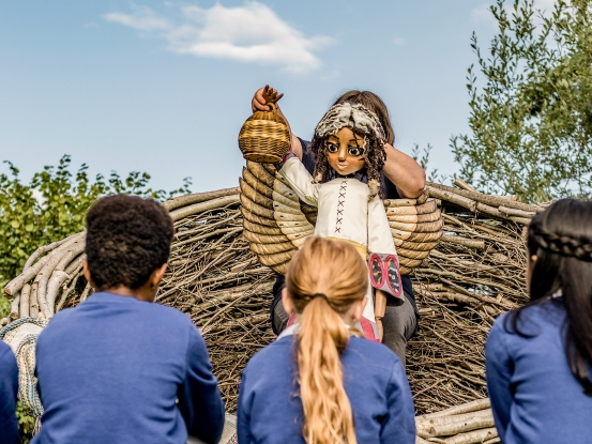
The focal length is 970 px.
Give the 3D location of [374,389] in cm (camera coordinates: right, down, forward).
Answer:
(20, 43, 244)

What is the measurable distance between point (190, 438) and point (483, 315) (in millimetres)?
3290

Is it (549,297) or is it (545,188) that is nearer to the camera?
(549,297)

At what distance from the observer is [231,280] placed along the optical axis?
18.8 feet

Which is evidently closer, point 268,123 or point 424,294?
point 268,123

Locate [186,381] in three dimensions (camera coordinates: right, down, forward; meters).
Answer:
(-0.29, 0.42, 2.55)

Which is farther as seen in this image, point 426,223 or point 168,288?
point 168,288

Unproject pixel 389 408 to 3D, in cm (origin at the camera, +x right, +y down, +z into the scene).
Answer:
(24, 48, 249)

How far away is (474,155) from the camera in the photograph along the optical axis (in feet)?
23.1

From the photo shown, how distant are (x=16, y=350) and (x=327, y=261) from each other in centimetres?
160

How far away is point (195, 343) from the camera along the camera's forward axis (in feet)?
8.39

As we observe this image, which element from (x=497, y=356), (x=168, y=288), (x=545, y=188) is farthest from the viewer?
(x=545, y=188)

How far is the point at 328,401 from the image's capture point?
7.64 feet

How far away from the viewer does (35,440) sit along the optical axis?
2.51 meters

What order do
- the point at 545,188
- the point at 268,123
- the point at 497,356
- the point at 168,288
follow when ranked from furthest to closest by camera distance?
the point at 545,188 > the point at 168,288 > the point at 268,123 > the point at 497,356

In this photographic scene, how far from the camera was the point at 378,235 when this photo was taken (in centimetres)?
426

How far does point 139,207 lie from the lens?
2662mm

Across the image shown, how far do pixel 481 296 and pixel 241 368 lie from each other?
147cm

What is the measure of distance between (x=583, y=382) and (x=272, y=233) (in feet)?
8.21

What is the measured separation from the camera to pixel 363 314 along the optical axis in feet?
13.0

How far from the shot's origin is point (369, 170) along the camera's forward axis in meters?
4.33

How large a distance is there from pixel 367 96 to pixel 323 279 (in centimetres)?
218

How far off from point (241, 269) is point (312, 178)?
57.8 inches
